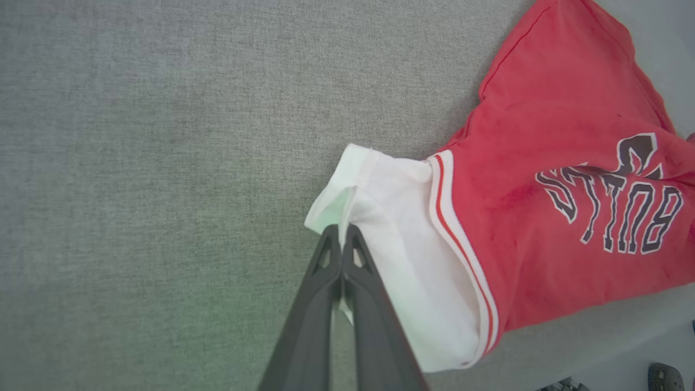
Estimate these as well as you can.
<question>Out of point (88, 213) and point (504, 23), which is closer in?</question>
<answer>Point (88, 213).</answer>
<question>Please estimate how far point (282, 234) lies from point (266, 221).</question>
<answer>11 mm.</answer>
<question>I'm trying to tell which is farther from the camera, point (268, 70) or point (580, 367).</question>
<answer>Point (580, 367).</answer>
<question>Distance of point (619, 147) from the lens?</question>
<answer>199 mm.</answer>
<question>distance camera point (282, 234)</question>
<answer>140 mm.</answer>
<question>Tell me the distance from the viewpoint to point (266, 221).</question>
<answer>138 mm.</answer>
